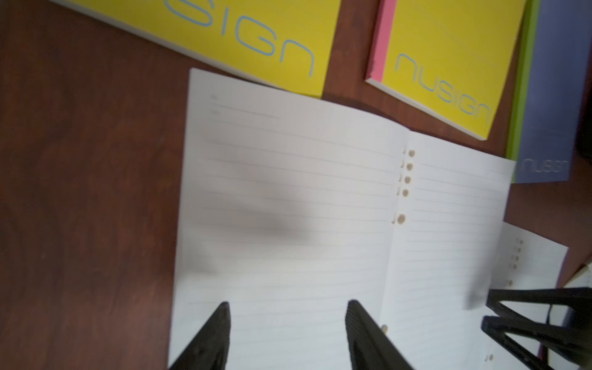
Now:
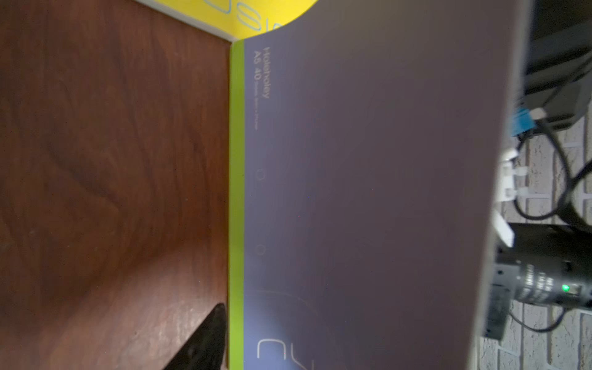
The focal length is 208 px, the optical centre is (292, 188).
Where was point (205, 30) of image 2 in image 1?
[407, 101]
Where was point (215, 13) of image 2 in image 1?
[418, 87]
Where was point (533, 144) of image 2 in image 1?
out of view
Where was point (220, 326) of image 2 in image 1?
on the gripper
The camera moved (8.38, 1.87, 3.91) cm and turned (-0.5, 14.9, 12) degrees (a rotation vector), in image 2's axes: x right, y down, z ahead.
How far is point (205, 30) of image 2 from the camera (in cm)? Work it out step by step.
Match in image 1: (407, 101)
Lens distortion: small, but non-square pixels can throw off triangulation
Depth: about 13.0 cm
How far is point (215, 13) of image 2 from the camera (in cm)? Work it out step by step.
Match in image 1: (418, 87)
Lens distortion: small, but non-square pixels can throw off triangulation
Depth: about 13.1 cm
